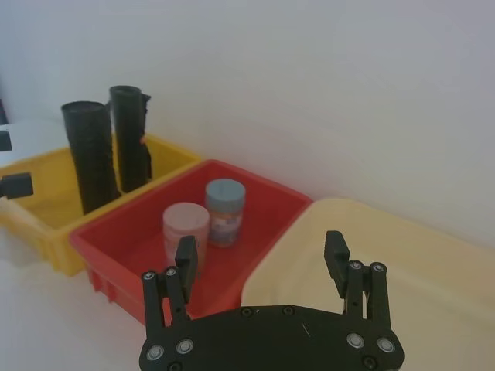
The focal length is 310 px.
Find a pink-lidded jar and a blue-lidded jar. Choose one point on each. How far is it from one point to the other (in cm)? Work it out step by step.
Pink-lidded jar: at (184, 218), depth ≈ 32.5 cm
Blue-lidded jar: at (226, 193), depth ≈ 37.4 cm
Difference across the image ≈ 4.8 cm
Depth difference = 37.4 - 32.5 = 4.9 cm
Straight-line distance = √(difference across the image² + depth difference²) = √(4.8² + 4.9²) = 6.9 cm
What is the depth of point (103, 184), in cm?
37.6
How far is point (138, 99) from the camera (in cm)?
41.7
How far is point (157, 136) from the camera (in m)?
0.57
